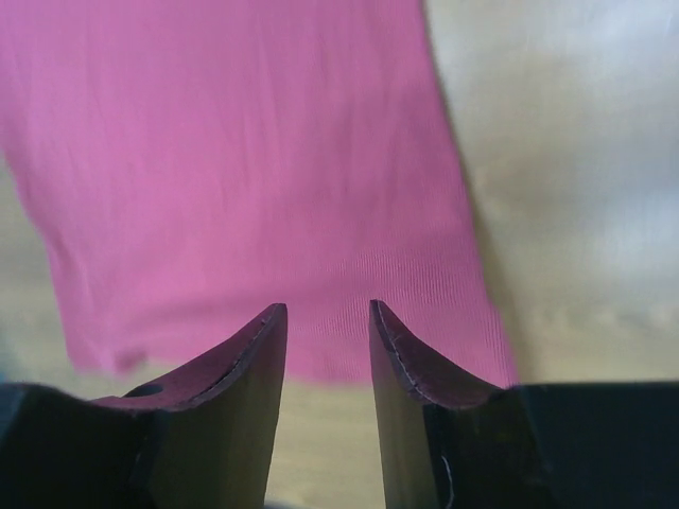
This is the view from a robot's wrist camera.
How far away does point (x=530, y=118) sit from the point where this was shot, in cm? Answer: 17.8
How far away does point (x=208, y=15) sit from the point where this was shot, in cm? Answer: 21.8
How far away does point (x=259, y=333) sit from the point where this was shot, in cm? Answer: 10.9
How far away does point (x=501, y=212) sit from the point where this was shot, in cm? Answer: 19.8
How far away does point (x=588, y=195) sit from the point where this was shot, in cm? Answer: 18.1
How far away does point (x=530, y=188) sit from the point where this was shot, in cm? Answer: 18.9
